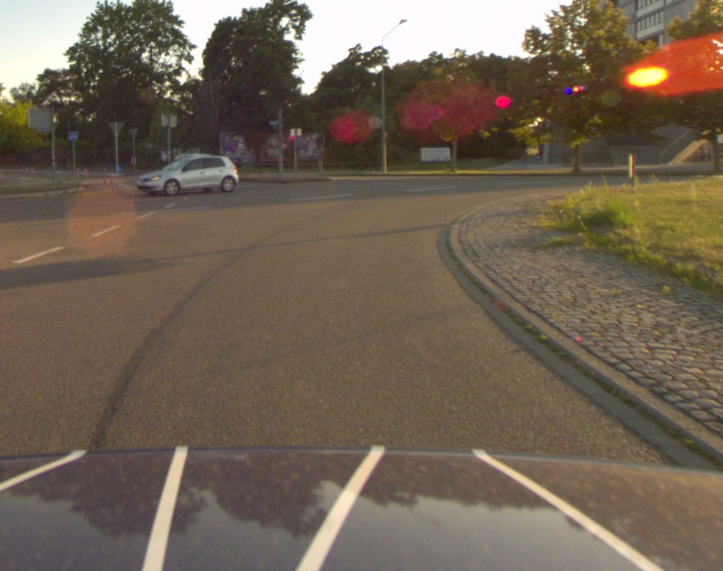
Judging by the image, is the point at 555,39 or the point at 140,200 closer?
the point at 140,200

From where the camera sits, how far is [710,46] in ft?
150

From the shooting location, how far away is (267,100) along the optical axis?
5016cm

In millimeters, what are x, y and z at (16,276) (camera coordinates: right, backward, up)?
(-4652, -7181, -29)

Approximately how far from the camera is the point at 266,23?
4716 cm

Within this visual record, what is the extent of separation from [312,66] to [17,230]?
46525 millimetres

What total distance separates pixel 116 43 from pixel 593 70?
1692 inches

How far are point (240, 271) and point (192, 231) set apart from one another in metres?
4.19

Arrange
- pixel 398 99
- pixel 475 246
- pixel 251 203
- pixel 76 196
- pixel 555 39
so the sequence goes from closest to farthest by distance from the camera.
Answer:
pixel 475 246 → pixel 251 203 → pixel 76 196 → pixel 555 39 → pixel 398 99

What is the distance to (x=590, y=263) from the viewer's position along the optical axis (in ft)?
28.6

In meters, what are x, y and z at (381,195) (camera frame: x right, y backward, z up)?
(0.55, -20.68, 2.98)

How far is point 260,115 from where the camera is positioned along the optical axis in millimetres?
48841

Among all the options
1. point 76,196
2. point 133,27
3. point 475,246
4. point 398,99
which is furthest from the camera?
point 398,99

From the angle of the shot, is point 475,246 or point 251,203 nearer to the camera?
point 475,246

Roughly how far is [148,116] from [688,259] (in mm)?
65193

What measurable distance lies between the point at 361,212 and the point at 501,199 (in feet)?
19.1

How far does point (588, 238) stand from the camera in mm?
10498

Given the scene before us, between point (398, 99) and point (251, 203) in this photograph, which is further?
point (398, 99)

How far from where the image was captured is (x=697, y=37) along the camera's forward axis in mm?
47533

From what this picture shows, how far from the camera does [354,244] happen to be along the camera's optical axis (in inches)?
412

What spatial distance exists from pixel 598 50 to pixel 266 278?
4212 cm

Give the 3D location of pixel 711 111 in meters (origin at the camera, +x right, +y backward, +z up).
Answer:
(23.54, -48.56, 12.70)

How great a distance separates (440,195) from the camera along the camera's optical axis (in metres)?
20.7
